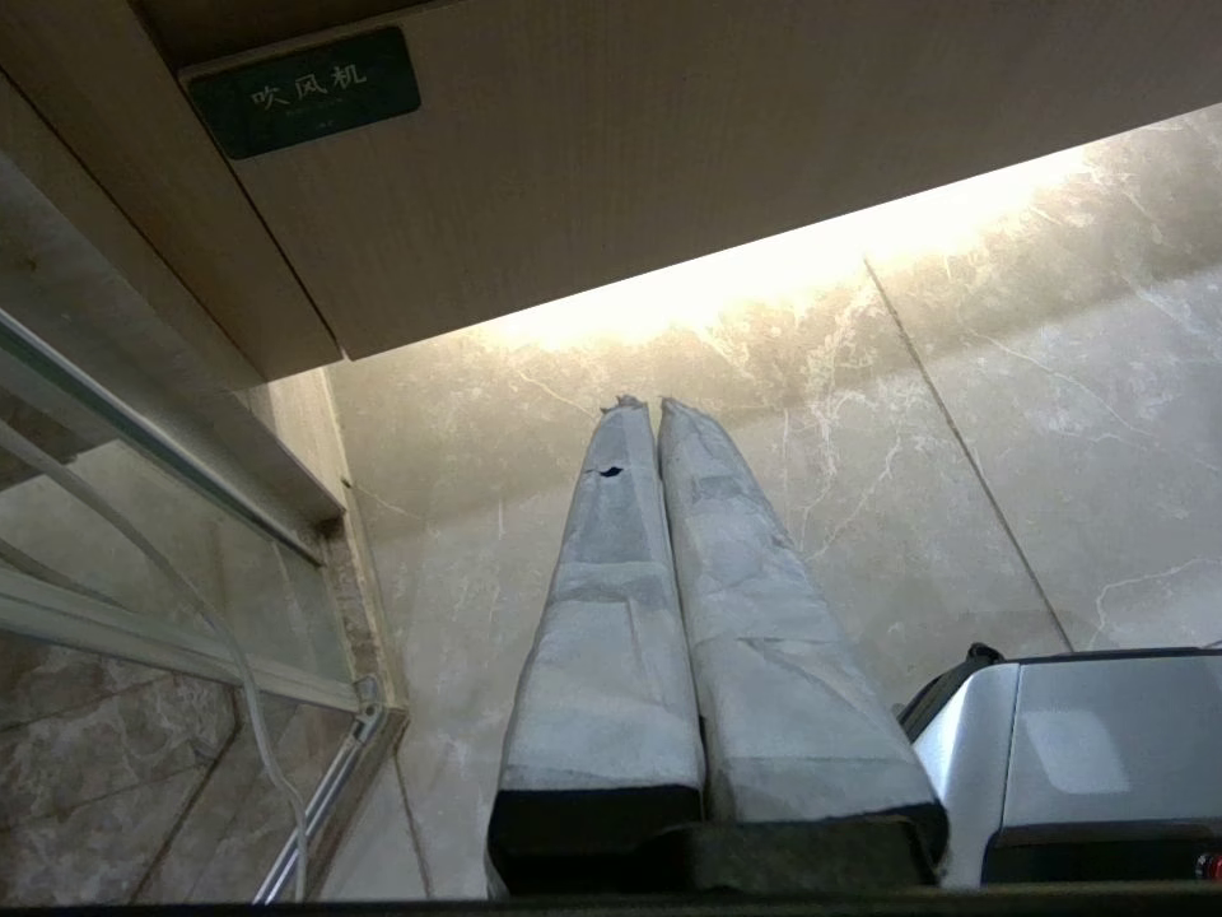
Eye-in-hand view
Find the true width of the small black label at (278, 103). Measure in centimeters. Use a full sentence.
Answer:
The small black label at (278, 103) has a width of 4.3 cm.
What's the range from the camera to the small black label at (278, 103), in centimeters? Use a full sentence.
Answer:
Measured from the camera, the small black label at (278, 103) is 38.0 cm away.
